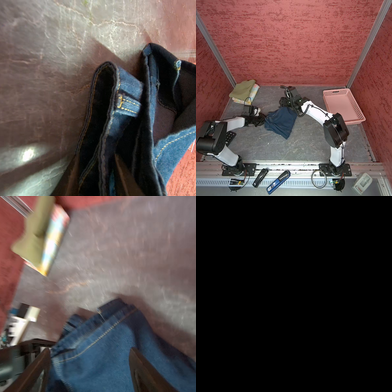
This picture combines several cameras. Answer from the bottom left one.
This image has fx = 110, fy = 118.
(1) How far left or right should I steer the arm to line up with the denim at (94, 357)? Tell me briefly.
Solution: Around 1.0 centimeters right.
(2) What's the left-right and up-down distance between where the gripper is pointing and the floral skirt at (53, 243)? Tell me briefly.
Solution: 12.8 centimeters left and 5.7 centimeters up in the gripper's frame.
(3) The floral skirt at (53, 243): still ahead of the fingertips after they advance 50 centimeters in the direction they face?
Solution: no
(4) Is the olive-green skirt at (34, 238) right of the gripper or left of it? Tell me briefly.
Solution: Hmm, left.
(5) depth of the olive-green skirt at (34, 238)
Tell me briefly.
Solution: Looks like 38.0 centimeters.
